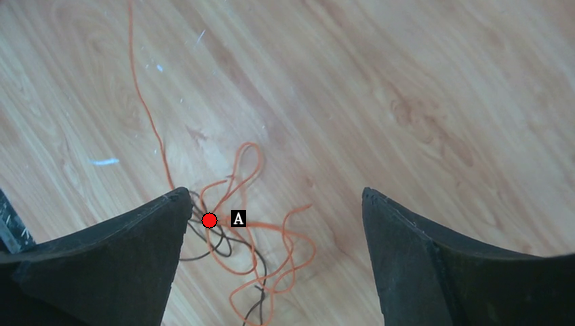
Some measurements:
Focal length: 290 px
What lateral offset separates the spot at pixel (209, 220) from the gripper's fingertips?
0.063 m to the left to line up with the spot at pixel (209, 220).

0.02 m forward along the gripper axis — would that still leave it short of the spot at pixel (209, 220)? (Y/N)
Y.

